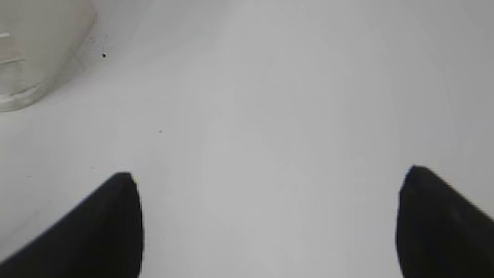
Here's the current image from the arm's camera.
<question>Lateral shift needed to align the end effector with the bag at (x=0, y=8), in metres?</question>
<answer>left: 0.174 m</answer>
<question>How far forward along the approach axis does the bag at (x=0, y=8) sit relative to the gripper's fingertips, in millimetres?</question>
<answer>~239 mm</answer>
